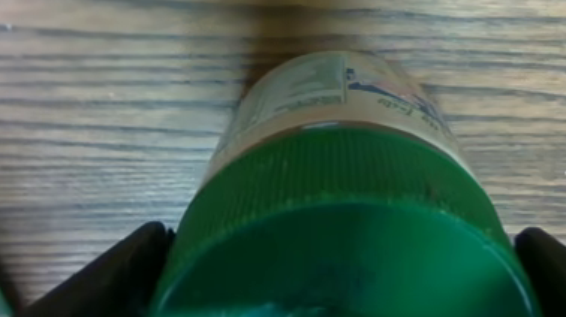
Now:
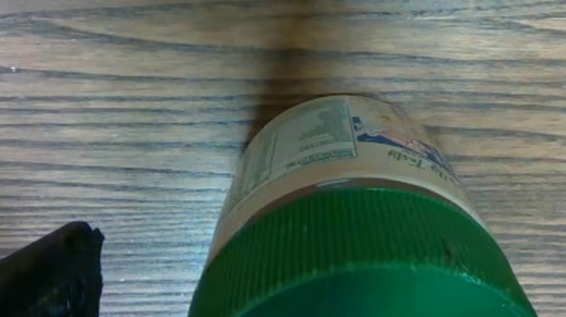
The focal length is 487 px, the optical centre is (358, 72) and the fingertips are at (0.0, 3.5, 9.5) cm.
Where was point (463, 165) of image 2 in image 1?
[461, 124]
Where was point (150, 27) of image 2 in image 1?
out of view
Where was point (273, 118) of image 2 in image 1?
[267, 72]
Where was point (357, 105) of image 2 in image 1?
[352, 59]
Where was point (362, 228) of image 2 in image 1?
[342, 164]
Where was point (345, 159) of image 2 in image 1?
[333, 104]
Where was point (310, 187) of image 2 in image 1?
[296, 128]
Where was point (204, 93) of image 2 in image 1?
[199, 51]
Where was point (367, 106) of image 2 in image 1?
[363, 60]
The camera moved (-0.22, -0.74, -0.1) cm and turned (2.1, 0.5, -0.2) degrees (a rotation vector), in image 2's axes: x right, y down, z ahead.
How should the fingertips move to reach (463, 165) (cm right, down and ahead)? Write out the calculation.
In image 1: (461, 124)
Lens distortion: small
With the camera's turn undone = (461, 124) rotated by (-2.1, -0.5, 0.2) degrees = (457, 142)
Disparity in y = 142 - 165 = -23 px
Pixels from centre = 142 - 72 = 70 px
Depth = (focal length * move down - pixels from centre * move ahead) / disparity = (487 * (-0.74) - 70 * (-0.1)) / (-23) = (-360.38 - (-7)) / (-23) = -353.38 / (-23) = 15.4 cm
Right of the camera = (x - centre x) * depth / focal length = (463 - 358) * 15.4 / 487 = 3.3 cm
Down from the camera = (y - centre y) * depth / focal length = (165 - 72) * 15.4 / 487 = 2.9 cm
From the fingertips = (right, down, depth) - fingertips = (3.3, 2.9, 15.4) - (0.0, 3.5, 9.5) = (3.3, -0.6, 5.9) cm
Would closing now pinch that exact spot? no
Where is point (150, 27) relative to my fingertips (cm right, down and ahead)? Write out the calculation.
In image 1: out of view, so can't triangulate
Depth ≈ 14.0 cm
Right of the camera = (x - centre x) * depth / focal length = (150 - 358) * 14.0 / 487 = -6.0 cm
Down from the camera = (y - centre y) * depth / focal length = (27 - 72) * 14.0 / 487 = -1.3 cm
From the fingertips = (right, down, depth) - fingertips = (-6.0, -1.3, 14.0) - (0.0, 3.5, 9.5) = (-6.0, -4.8, 4.5) cm
Would closing now pinch that exact spot? no
